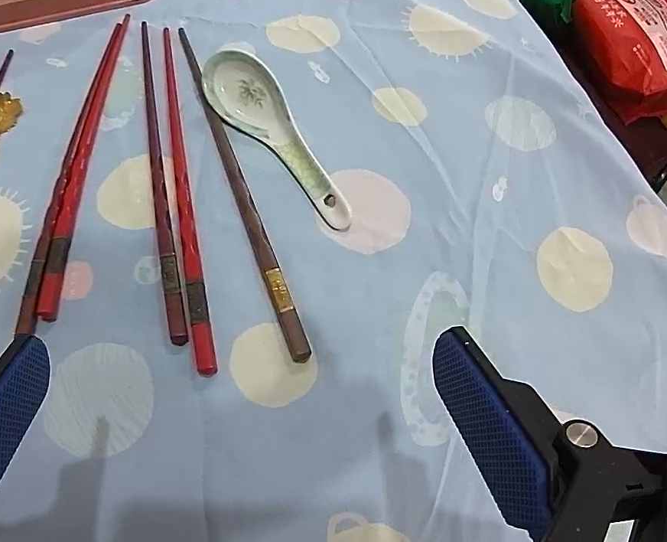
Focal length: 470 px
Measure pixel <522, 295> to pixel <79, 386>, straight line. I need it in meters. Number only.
0.194

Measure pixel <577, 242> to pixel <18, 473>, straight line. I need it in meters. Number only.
0.274

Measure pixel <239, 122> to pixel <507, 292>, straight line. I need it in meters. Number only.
0.162

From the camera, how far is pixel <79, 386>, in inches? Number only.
6.4

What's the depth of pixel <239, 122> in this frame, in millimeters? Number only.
242

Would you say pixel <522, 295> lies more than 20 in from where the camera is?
No

